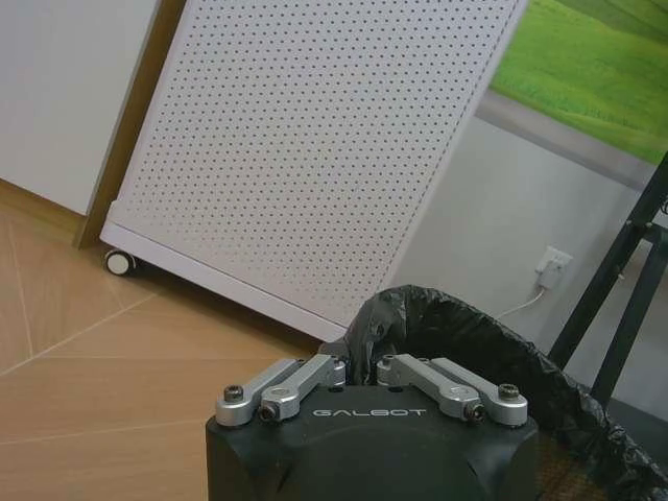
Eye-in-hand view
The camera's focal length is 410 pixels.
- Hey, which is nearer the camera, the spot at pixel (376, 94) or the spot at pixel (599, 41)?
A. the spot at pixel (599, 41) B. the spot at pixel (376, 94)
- B
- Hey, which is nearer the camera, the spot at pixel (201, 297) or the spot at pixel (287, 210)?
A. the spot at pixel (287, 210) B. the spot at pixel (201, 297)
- A
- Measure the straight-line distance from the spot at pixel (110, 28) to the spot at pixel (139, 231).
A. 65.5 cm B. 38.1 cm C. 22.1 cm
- B
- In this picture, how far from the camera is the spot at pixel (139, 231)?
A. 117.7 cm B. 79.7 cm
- B
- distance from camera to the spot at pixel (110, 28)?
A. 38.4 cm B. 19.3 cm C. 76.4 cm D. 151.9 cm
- C
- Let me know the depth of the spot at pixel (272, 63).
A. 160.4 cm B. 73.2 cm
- B
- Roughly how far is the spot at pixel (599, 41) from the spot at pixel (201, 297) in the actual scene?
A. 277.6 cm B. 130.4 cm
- B
